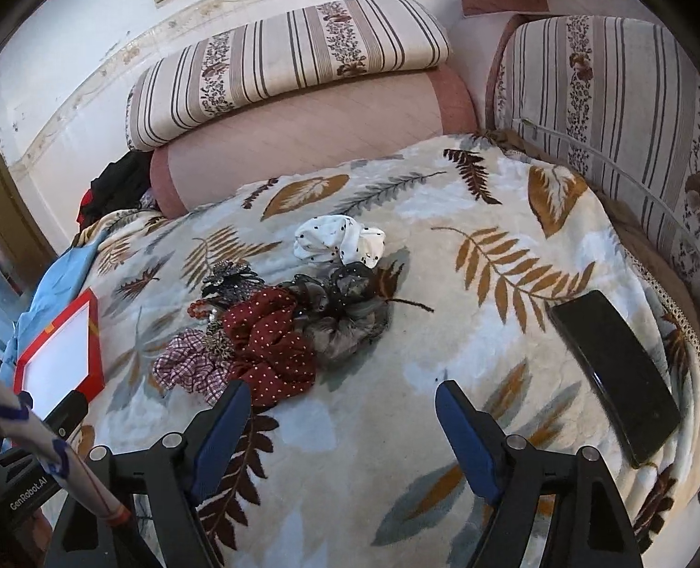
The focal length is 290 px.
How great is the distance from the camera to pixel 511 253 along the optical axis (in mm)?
272

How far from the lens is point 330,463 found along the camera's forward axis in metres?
0.163

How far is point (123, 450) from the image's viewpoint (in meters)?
0.177

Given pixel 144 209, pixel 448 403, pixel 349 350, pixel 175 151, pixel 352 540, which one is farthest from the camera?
pixel 144 209

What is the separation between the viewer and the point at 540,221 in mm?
300

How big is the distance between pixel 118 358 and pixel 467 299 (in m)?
0.415

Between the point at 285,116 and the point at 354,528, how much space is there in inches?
25.72

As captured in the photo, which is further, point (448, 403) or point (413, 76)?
point (413, 76)

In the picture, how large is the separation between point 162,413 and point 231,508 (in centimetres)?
12.4

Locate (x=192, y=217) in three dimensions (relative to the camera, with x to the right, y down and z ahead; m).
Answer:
(-0.328, -0.145, 0.524)

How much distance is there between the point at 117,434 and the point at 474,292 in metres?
0.390

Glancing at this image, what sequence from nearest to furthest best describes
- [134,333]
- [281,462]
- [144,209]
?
[281,462] < [134,333] < [144,209]

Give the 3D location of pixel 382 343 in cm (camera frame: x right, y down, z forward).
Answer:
(2.7, 4.9, 23.1)

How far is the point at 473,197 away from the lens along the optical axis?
356 mm

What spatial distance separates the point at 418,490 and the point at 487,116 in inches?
27.92

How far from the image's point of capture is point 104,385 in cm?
24.2

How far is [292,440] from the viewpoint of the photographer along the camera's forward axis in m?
0.180

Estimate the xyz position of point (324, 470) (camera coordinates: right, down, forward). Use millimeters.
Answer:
(-17, 124, 161)

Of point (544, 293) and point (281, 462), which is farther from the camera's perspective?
point (544, 293)

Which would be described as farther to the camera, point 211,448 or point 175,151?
point 175,151

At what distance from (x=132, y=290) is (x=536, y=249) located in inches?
23.18

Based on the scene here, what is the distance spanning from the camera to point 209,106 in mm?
448

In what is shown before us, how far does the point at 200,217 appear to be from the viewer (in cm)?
51.9
